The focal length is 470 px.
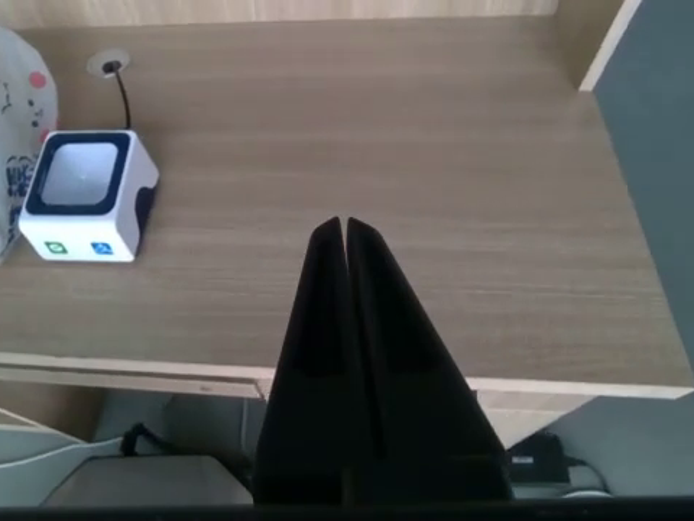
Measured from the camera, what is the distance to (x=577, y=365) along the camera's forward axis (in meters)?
0.391

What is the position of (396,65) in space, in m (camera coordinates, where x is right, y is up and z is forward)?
(0.059, 0.235, 0.578)

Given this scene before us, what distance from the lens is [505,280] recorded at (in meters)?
0.426

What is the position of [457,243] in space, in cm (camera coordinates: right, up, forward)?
(9.9, 1.5, 44.4)

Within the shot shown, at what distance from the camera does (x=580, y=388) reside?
39.4 cm

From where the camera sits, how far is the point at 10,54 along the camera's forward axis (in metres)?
0.471

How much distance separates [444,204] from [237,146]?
22.7 centimetres

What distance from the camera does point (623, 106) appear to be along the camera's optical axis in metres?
1.643

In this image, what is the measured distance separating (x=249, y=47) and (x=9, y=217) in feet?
1.169

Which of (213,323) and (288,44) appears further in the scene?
(288,44)

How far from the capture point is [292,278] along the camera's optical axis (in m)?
0.422

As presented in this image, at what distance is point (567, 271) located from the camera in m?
0.432

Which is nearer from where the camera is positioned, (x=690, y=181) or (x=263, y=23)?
(x=263, y=23)

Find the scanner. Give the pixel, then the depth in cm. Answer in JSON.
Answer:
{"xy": [88, 196], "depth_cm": 39.6}

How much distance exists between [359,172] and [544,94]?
237 mm

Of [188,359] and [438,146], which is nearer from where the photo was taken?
[188,359]

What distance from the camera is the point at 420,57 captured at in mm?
586

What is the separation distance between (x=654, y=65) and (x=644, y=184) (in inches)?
22.90
